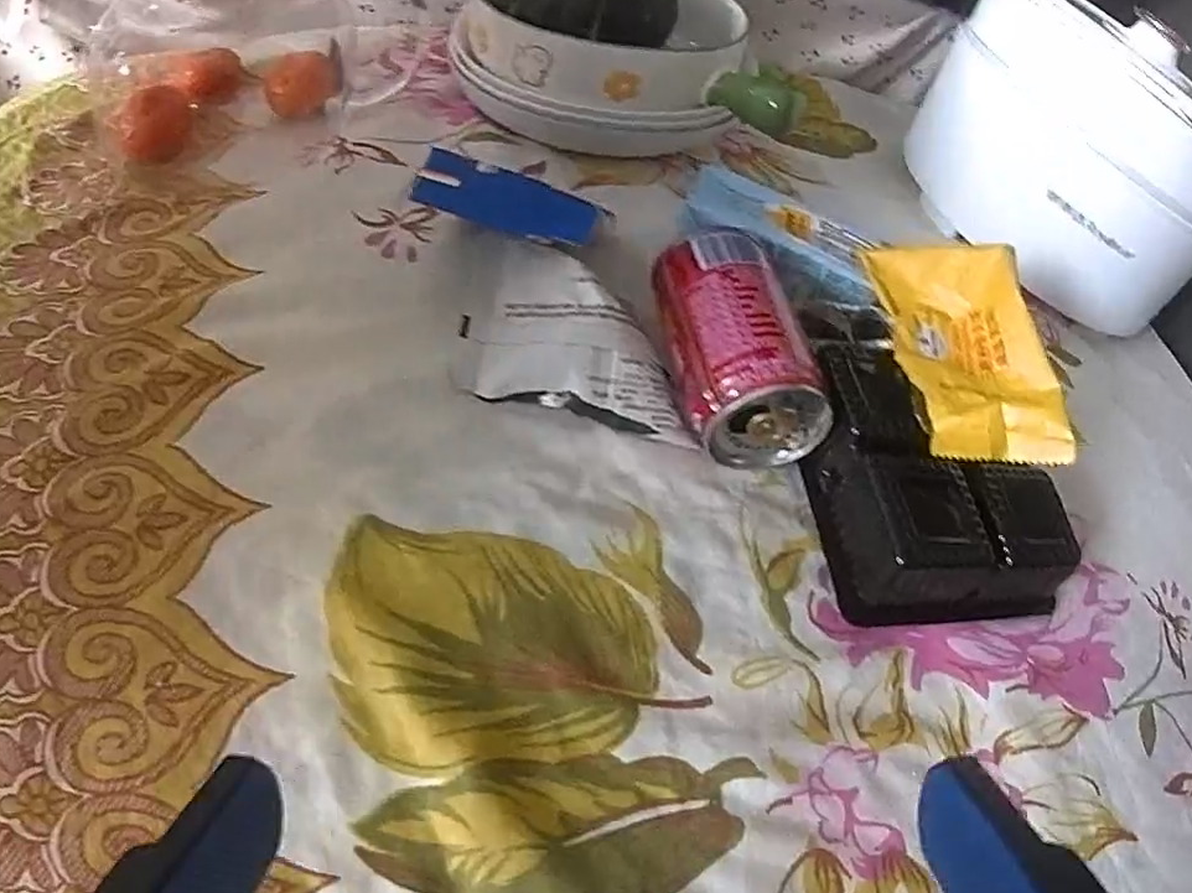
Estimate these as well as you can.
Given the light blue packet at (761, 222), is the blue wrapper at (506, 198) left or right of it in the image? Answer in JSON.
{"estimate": "left"}
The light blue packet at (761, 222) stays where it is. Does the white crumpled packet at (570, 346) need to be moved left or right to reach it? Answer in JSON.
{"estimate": "right"}
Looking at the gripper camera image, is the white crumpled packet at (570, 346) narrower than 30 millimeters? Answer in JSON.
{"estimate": false}
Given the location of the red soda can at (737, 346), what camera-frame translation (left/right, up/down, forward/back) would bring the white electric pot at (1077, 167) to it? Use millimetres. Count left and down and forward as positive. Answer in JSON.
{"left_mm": 215, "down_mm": 140, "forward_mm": -66}
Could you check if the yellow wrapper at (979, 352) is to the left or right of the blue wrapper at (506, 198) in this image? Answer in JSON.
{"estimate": "right"}
